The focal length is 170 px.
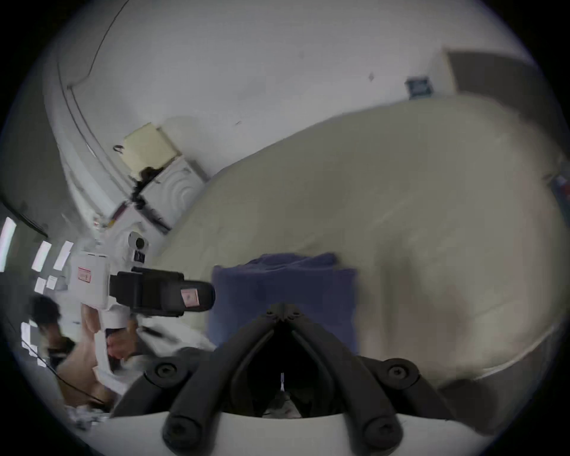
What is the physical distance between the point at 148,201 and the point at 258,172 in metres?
0.85

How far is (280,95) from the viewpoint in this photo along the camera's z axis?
0.89 m

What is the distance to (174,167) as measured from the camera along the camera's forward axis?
1113mm

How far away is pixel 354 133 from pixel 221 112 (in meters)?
1.10

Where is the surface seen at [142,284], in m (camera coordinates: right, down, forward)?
(-0.174, 0.069, 0.149)

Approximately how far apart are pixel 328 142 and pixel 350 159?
0.588ft

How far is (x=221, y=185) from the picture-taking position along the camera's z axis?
102.2 centimetres

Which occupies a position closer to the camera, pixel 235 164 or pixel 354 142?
pixel 354 142

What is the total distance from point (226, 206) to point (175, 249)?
385mm

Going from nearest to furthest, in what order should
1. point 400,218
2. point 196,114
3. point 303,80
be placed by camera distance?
point 400,218, point 303,80, point 196,114

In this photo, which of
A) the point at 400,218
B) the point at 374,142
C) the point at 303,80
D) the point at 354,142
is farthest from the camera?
the point at 303,80

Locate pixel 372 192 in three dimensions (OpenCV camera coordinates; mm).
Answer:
(156, -65, 273)

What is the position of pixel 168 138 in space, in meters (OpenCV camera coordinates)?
(-1.075, -0.826, 1.172)

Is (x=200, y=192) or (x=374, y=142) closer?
(x=374, y=142)

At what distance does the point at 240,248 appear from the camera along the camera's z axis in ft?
1.33

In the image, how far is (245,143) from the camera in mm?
1253

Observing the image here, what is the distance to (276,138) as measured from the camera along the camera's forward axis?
1.14 meters

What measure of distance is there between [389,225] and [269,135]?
47.14 inches

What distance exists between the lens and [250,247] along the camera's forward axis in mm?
381

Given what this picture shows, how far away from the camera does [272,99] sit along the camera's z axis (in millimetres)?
927

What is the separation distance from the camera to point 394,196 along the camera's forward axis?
0.24 metres

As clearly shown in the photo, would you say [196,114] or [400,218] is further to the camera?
[196,114]

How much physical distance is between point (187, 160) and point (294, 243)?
145.1 cm
